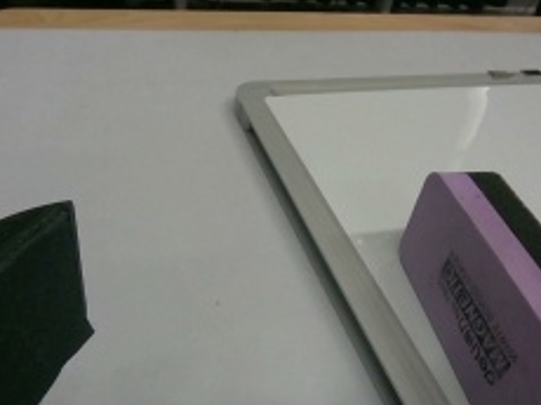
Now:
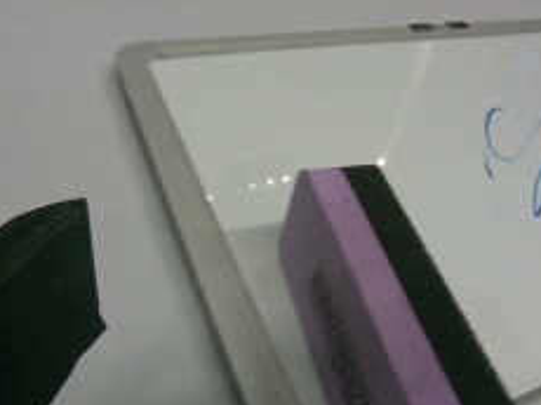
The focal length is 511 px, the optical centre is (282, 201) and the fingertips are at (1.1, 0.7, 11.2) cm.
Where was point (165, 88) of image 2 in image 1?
[281, 120]
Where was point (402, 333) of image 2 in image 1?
out of view
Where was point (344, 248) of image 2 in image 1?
[481, 231]
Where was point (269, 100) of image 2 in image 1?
[371, 130]
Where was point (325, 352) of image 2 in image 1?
[459, 329]
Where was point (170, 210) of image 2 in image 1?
[300, 218]
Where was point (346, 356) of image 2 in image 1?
[484, 327]
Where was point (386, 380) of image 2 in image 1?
[534, 335]
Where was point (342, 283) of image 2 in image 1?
[479, 262]
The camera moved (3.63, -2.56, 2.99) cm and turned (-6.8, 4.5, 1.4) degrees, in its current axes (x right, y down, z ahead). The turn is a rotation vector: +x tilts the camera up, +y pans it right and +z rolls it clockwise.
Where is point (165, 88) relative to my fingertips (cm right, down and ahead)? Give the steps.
In image 1: (281, 120)
Lens distortion: small
Corrected for the turn = (281, 120) rotated by (6.8, -4.5, -1.4) degrees = (237, 56)
Parallax in x = 237 - 165 = 72 px
Pixels from centre = 237 - 282 = -45 px
Depth = (focal length × move right - pixels from centre × move ahead) / parallax = (511 × 3.63 - (-45) × 2.99) / 72 = (1854.93 - (-134.55)) / 72 = 1989.48 / 72 = 27.6 cm
Right of the camera = (x - centre x) × depth / focal length = (165 - 282) × 27.6 / 511 = -6.3 cm
Down from the camera = (y - centre y) × depth / focal length = (88 - 201) × 27.6 / 511 = -6.1 cm
From the fingertips = (right, down, depth) - fingertips = (-6.3, -6.1, 27.6) - (1.1, 0.7, 11.2) = (-7.4, -6.8, 16.4) cm
Between the fingers? no
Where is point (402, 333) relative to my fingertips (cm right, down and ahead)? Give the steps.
In image 1: out of view, so can't triangulate
Estimated depth ≈ 13.2 cm
Right of the camera = (x - centre x) × depth / focal length = (402 - 282) × 13.2 / 511 = 3.1 cm
Down from the camera = (y - centre y) × depth / focal length = (333 - 201) × 13.2 / 511 = 3.4 cm
From the fingertips = (right, down, depth) - fingertips = (3.1, 3.4, 13.2) - (1.1, 0.7, 11.2) = (2.0, 2.7, 2.0) cm
Between the fingers? no
